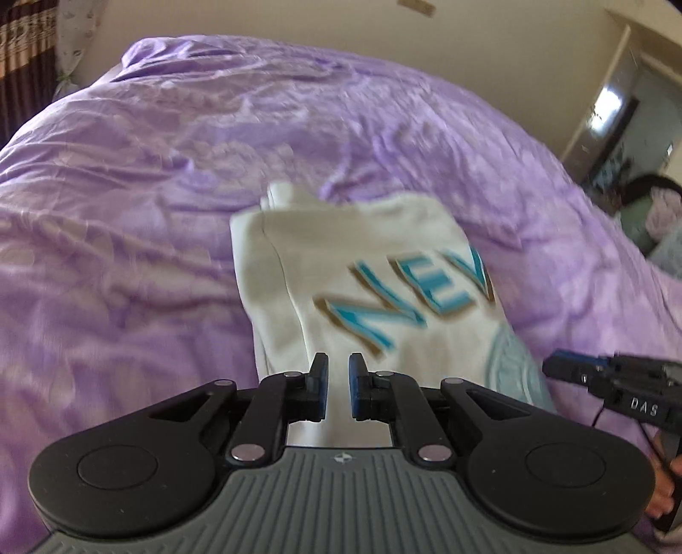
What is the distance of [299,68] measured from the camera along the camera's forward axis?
70.3 centimetres

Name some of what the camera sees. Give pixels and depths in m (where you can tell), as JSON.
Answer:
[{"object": "white T-shirt", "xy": [341, 247], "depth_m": 0.286}, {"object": "doorway", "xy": [618, 107]}, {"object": "purple bed cover", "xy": [128, 213], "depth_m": 0.241}]

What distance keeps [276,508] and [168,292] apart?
0.658ft

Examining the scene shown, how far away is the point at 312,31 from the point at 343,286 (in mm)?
1833

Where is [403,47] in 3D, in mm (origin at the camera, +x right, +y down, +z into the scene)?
(373, -1450, 1532)

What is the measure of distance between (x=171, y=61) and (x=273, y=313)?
673 mm

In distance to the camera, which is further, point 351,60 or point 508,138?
point 351,60

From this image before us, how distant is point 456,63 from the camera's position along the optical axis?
1.632 m

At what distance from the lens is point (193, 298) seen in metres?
0.216

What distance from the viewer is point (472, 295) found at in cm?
28.6

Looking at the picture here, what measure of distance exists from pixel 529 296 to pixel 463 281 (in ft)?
0.420

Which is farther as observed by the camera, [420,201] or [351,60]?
[351,60]

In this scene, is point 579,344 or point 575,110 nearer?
point 579,344

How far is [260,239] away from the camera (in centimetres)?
24.0

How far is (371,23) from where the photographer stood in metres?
1.391

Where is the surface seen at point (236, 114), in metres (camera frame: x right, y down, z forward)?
(-0.169, -0.271, 0.437)

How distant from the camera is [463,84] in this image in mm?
1750

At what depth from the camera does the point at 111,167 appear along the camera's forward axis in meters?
0.271
